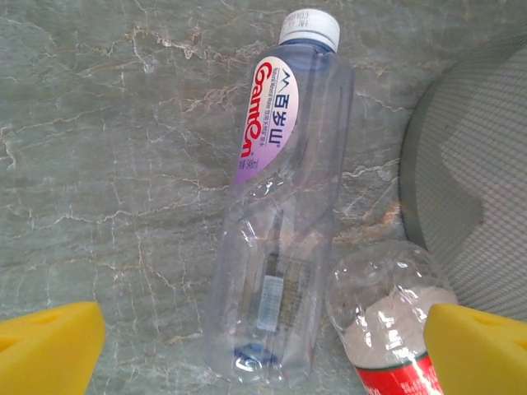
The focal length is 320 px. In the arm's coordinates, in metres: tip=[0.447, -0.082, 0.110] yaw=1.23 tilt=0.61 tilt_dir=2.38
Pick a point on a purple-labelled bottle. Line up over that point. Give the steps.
Purple-labelled bottle: at (262, 318)
Spot straight below the gripper: (229, 283)
Gap right in the picture ≈ 0.015 m
Gap up in the picture ≈ -0.016 m
Picture right, in the arm's axes = (cos(yaw), sin(yaw)) = (cos(1.23), sin(1.23)) = (0.334, 0.942)
Picture up, in the arm's axes = (-sin(yaw), cos(yaw)) = (-0.942, 0.334)
Move = gap right × picture right + gap up × picture up = 0.015 × (0.334, 0.942) + (-0.016) × (-0.942, 0.334) = (0.020, 0.009) m
Goal = tip + move = (0.447, -0.082) + (0.020, 0.009) = (0.467, -0.073) m
Distance to move = √(0.020² + 0.009²) = 0.022 m
Already lined up (within 0.02 m)? 0.022 ≥ 0.02, so no
